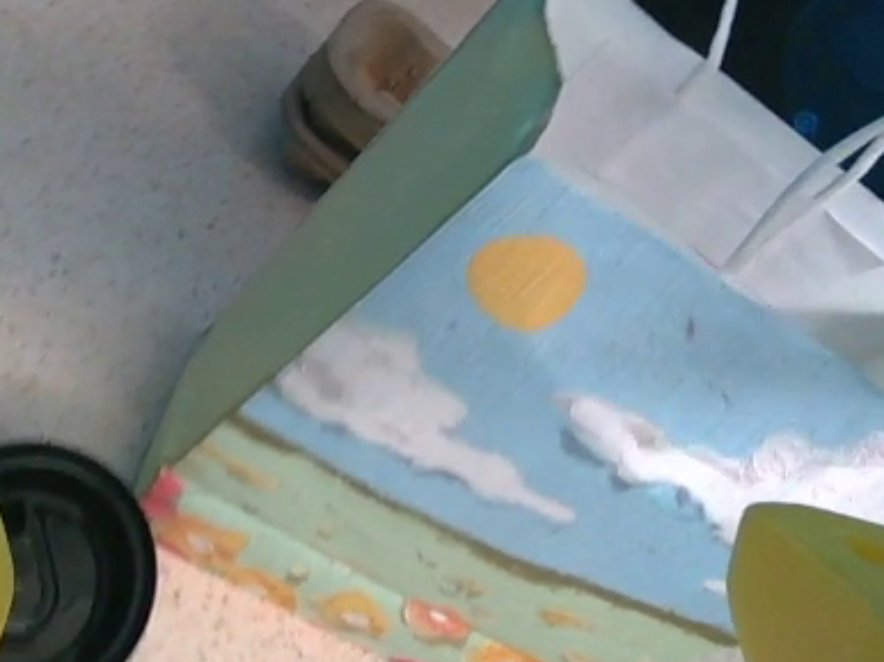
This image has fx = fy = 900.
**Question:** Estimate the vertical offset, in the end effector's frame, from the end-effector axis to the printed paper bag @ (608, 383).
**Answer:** Down 7.6 cm

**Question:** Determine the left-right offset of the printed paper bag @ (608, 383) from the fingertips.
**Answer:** Right 6.5 cm

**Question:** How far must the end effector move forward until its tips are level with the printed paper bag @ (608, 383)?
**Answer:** 12.8 cm

